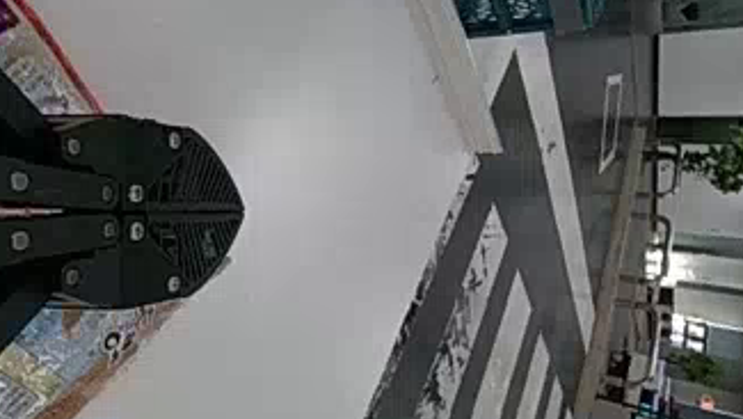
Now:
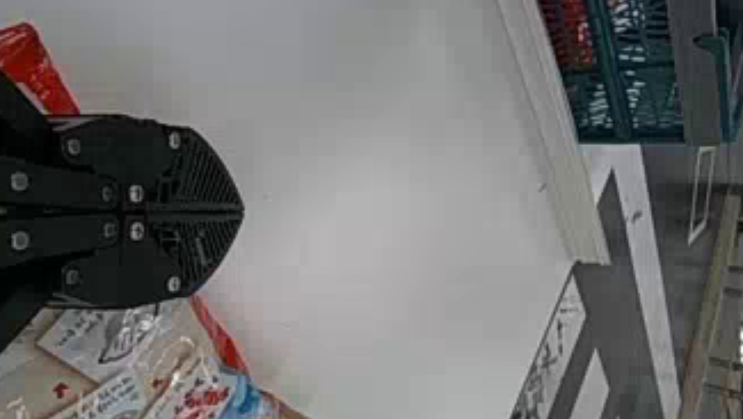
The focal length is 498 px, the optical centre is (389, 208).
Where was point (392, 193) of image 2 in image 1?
[284, 64]
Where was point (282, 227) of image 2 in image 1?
[178, 80]
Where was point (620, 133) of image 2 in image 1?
[502, 25]
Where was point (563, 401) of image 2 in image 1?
[490, 320]
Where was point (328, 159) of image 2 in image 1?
[217, 22]
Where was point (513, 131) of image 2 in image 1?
[403, 22]
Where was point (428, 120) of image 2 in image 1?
out of view
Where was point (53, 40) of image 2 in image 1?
out of view
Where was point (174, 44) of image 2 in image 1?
out of view
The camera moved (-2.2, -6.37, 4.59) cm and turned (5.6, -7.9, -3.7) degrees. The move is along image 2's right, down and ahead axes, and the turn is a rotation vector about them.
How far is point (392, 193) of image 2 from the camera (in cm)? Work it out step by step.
Same point in image 1: (284, 64)
Lens distortion: small
Corrected for the turn = (284, 64) rotated by (-5.6, 7.9, 3.7) degrees = (363, 114)
Disparity in y = 114 - 193 = -79 px
Pixels from centre = 114 - 208 = -94 px
Depth = (focal length * move down - pixels from centre * move ahead) / disparity = (498 * (-6.37) - (-94) * 4.59) / (-79) = (-3172.26 - (-431.46)) / (-79) = -2740.8 / (-79) = 34.7 cm
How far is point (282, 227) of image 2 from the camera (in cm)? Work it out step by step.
Same point in image 1: (178, 80)
Lens distortion: small
Corrected for the turn = (178, 80) rotated by (-5.6, 7.9, 3.7) degrees = (265, 125)
Disparity in y = 125 - 227 = -102 px
Pixels from centre = 125 - 208 = -83 px
Depth = (focal length * move down - pixels from centre * move ahead) / disparity = (498 * (-6.37) - (-83) * 4.59) / (-102) = (-3172.26 - (-380.97)) / (-102) = -2791.29 / (-102) = 27.4 cm
